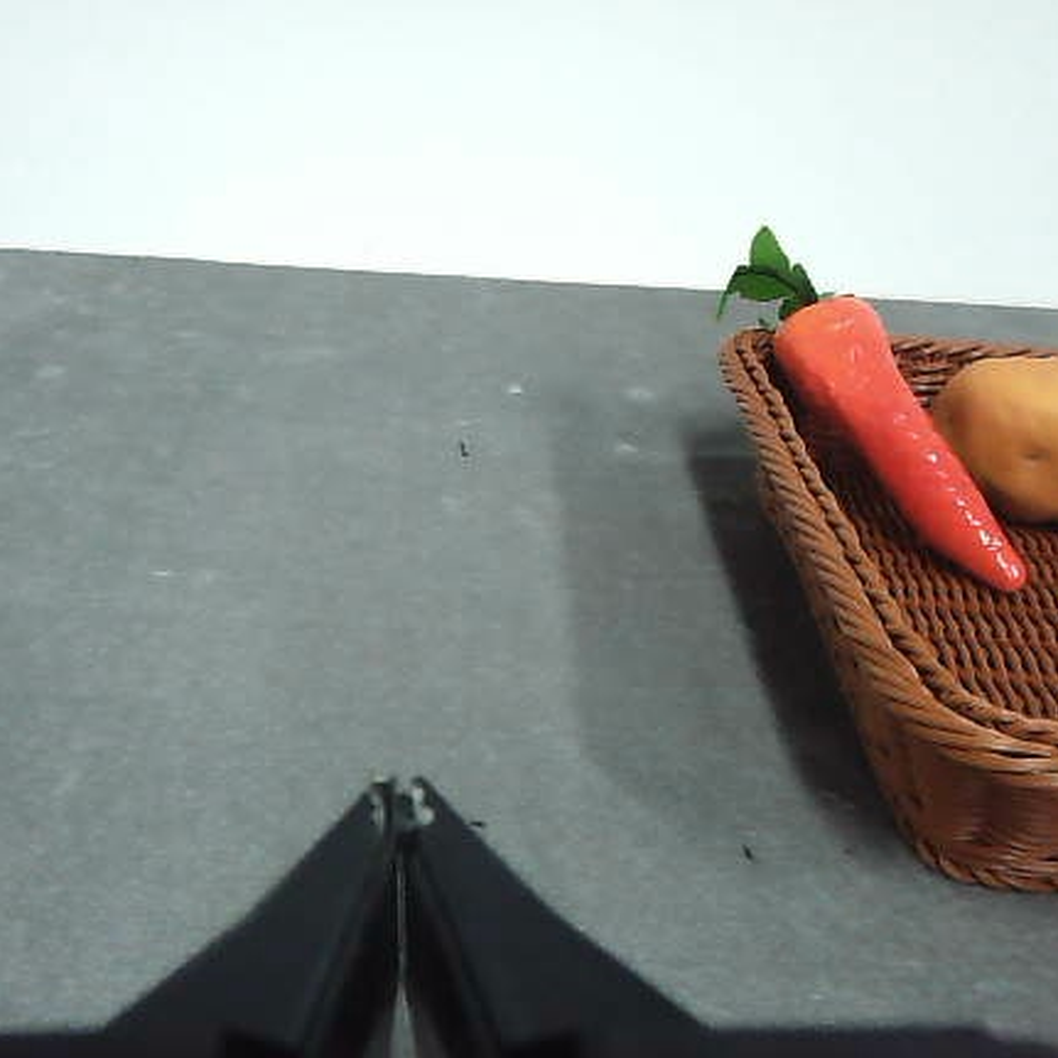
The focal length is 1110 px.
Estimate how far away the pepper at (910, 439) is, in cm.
45.0
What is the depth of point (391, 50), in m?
0.68
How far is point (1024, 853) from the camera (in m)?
0.27
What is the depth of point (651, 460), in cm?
50.6
